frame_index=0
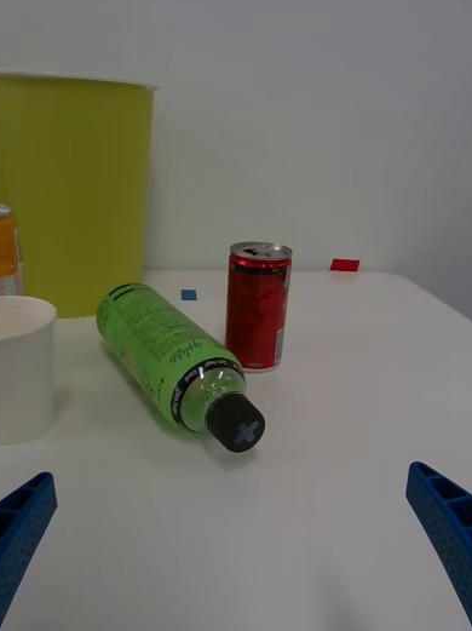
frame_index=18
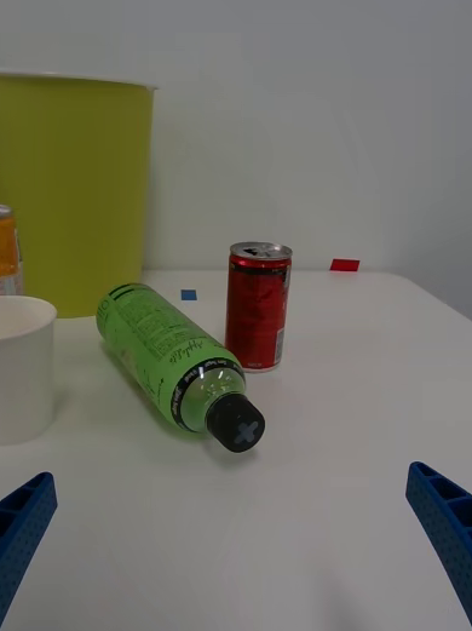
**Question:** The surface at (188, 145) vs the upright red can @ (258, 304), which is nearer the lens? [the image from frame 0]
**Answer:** The upright red can @ (258, 304).

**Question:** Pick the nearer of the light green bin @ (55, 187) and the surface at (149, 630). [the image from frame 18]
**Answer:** The surface at (149, 630).

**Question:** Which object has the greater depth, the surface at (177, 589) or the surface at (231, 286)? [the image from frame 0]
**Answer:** The surface at (231, 286).

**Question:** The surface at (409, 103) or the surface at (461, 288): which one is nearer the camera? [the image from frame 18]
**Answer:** The surface at (409, 103).

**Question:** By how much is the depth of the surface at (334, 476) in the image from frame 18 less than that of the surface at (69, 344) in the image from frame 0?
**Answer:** 14.7cm.

